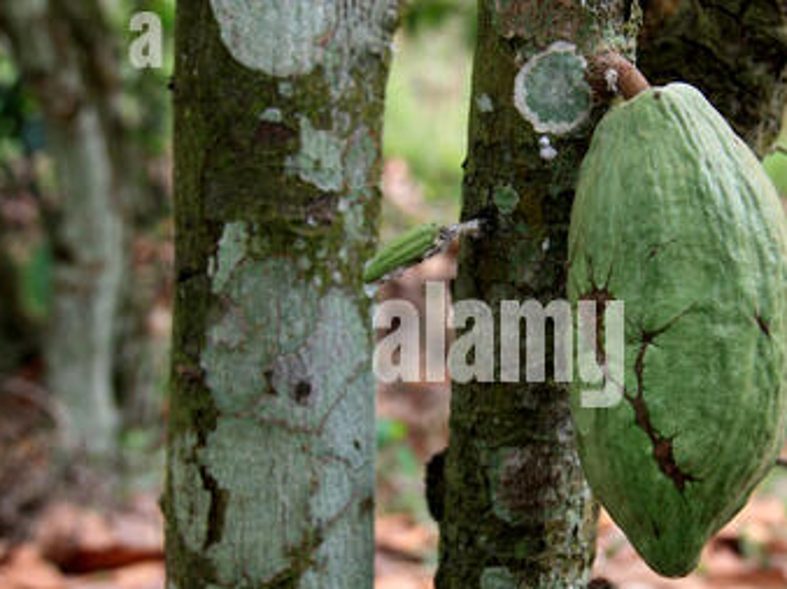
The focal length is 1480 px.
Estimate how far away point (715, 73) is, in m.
0.641
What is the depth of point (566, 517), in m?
0.625
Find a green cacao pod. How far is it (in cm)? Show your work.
Location: (681, 322)
Endpoints: (676, 84), (685, 573)
Apparent size = √((685 − 676)² + (573 − 84)²) = 489 px
Real size ≈ 17.6 cm
Distance = focal length × real size / apparent size = 1480 × 17.6 / 489 = 53.3 cm
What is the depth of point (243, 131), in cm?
63.4
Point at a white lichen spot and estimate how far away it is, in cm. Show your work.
Location: (555, 89)
Endpoints: (550, 133), (557, 43)
Apparent size = √((557 − 550)² + (133 − 43)²) = 90 px
Real size ≈ 3.6 cm
Distance = focal length × real size / apparent size = 1480 × 3.6 / 90 = 59.2 cm
